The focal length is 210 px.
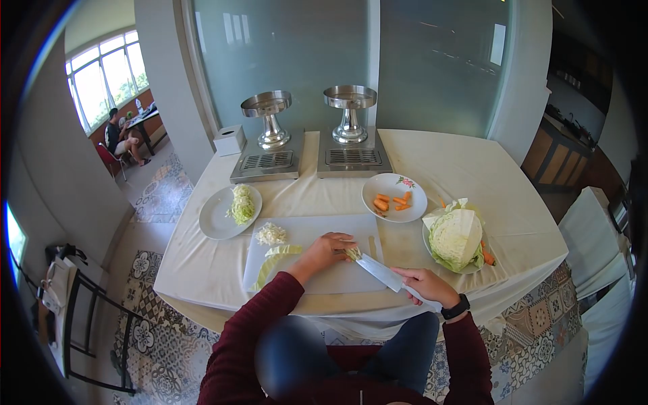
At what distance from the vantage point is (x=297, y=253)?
19.69 inches

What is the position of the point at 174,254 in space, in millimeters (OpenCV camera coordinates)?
(-492, 148, 524)

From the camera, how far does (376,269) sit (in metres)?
0.47

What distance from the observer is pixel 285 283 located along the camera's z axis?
0.40 metres

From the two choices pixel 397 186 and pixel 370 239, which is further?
pixel 397 186

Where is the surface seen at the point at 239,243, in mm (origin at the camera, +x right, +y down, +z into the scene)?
(-250, 100, 549)

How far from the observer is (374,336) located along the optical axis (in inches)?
36.80

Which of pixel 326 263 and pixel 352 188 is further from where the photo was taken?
pixel 352 188

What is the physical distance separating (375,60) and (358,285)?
947 mm

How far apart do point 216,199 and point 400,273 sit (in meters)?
0.60

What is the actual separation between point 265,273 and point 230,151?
0.63 m

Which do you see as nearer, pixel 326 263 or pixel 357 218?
pixel 326 263

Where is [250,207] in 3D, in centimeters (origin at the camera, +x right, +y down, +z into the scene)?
(-23.5, -0.1, 61.0)

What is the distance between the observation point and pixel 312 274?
450 millimetres

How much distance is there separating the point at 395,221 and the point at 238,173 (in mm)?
560

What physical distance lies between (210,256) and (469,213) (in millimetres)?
705

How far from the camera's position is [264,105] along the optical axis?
0.73m

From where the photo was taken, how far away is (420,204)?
589 mm

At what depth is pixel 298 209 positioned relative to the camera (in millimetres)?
625

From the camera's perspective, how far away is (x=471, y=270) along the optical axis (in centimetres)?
44.2

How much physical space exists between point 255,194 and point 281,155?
0.646 ft
